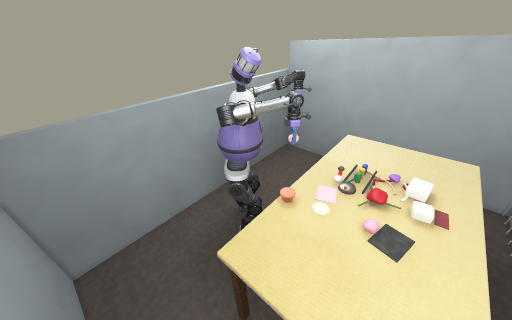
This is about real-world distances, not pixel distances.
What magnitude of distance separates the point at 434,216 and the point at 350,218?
454mm

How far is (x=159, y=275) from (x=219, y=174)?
120.2 centimetres

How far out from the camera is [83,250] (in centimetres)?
161.1

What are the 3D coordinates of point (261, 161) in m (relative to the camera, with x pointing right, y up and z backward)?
(0.084, -0.023, -3.052)

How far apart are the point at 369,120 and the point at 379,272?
6.774 ft

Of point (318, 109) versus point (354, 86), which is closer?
point (354, 86)

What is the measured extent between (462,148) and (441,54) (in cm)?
94.0

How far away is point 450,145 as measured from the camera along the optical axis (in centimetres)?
205.5

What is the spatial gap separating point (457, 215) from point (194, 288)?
5.805 feet

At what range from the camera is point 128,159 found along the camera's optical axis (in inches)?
64.78

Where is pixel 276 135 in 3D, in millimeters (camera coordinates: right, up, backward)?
(326, 390, -3195)

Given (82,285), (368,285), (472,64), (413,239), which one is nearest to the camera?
(368,285)

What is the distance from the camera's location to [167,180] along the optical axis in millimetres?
1980

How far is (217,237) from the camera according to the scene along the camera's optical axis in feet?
6.30

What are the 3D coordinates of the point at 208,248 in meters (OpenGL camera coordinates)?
(-0.432, -0.804, -1.825)

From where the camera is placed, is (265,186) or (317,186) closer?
(317,186)

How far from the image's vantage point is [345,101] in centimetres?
255.9

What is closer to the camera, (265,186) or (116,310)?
(116,310)

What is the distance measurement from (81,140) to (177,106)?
29.21 inches

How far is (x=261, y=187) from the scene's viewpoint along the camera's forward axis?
252.8 centimetres

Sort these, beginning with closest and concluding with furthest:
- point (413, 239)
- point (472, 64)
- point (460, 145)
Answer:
point (413, 239)
point (472, 64)
point (460, 145)

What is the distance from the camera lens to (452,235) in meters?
0.99

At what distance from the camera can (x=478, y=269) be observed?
0.85 metres
